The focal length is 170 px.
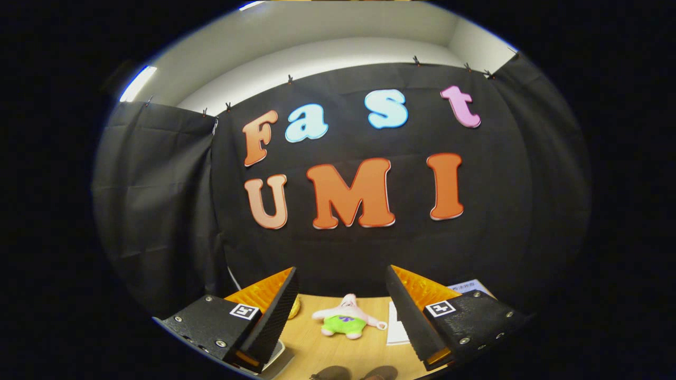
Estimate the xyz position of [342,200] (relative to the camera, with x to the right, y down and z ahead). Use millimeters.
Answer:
(-1, 17, 779)

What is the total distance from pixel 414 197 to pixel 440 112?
516 mm

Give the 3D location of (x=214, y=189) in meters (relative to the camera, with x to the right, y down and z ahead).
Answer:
(-0.910, -0.059, 0.983)

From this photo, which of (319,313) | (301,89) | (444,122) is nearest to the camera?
(319,313)

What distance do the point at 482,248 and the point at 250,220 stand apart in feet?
4.226

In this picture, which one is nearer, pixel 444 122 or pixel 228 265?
pixel 444 122

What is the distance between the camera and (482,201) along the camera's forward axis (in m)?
0.621

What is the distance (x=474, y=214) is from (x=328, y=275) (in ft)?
2.617

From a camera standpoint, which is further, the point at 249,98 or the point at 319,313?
the point at 249,98

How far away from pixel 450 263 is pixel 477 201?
1.170 ft

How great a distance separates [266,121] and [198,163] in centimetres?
57.1

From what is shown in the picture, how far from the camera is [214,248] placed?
2.653 feet

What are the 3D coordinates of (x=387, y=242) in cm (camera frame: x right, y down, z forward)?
(20.0, 23.4, 73.2)

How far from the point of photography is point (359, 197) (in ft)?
2.495

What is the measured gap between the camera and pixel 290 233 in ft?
2.784

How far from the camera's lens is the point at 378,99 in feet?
2.398

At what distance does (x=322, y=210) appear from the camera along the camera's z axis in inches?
31.58

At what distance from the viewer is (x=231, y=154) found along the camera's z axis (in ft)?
3.091

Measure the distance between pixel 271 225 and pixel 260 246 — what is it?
0.186 m

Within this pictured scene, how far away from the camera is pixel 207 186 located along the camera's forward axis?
891 millimetres

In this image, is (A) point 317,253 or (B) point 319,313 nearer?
(B) point 319,313

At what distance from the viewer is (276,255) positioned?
2.876 ft

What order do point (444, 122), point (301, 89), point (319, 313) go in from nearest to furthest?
1. point (319, 313)
2. point (444, 122)
3. point (301, 89)
